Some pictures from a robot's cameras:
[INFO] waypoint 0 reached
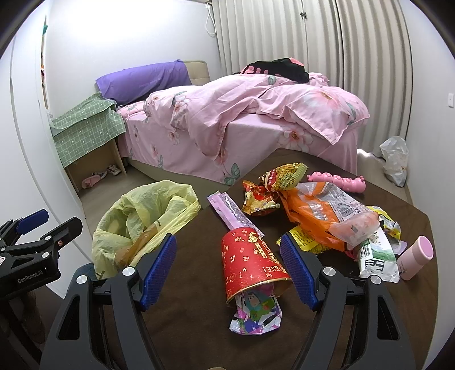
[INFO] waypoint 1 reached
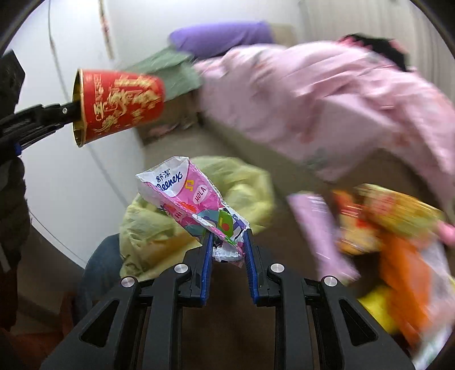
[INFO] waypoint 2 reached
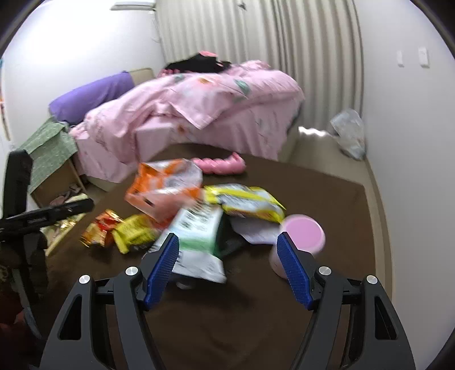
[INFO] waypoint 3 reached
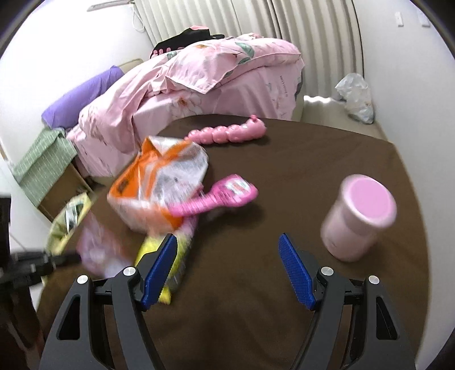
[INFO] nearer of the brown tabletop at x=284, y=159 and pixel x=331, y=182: Pixel x=331, y=182.
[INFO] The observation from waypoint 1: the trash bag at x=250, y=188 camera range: 25 cm.
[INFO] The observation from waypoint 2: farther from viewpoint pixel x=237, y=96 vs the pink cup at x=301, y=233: Pixel x=237, y=96.
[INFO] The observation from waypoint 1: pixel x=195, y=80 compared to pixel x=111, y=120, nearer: Pixel x=111, y=120.
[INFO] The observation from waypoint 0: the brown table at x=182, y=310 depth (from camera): 17 cm.
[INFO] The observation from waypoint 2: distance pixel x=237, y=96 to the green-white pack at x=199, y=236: 38 cm.
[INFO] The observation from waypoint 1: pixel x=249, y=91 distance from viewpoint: 69 cm.
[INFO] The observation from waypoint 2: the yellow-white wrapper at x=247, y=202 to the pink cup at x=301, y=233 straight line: 9 cm.
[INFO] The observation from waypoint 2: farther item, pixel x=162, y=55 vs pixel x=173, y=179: Pixel x=162, y=55.
